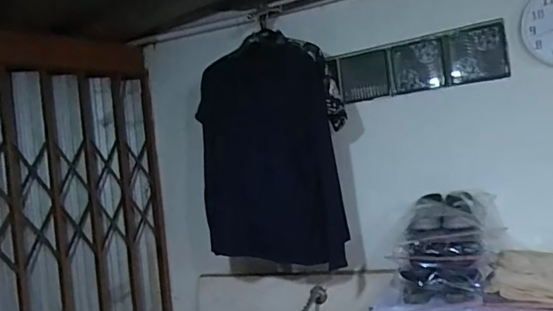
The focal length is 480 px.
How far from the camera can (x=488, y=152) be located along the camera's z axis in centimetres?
158.6

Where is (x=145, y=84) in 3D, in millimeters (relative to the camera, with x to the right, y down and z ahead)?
(-601, -326, 2203)

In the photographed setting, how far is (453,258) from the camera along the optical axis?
1295mm

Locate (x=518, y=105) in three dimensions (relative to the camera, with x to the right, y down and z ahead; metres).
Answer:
(0.765, -0.157, 1.515)

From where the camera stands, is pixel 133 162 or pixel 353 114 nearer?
pixel 353 114

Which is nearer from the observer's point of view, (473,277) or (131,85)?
(473,277)

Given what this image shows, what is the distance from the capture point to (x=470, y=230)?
1.302 m

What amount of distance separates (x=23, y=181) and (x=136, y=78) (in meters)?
0.667

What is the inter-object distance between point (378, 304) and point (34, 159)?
4.513 feet

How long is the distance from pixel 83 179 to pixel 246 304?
84.4 cm

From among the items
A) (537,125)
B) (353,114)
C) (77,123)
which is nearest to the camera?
(537,125)

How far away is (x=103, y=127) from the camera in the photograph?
6.796ft

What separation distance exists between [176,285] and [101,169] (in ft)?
1.957

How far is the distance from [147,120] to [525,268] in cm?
160.2

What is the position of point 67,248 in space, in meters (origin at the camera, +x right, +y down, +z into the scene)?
(-0.820, 0.364, 1.880)

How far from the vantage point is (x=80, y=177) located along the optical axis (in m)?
1.957

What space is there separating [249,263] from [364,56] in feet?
3.133

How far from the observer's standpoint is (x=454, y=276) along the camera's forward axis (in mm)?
1277

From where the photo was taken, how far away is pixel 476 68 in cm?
157.8

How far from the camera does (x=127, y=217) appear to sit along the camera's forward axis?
2098 millimetres

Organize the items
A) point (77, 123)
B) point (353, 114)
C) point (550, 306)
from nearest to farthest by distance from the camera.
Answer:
point (550, 306)
point (353, 114)
point (77, 123)

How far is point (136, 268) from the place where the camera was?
7.007ft

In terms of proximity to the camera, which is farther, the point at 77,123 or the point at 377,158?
the point at 77,123
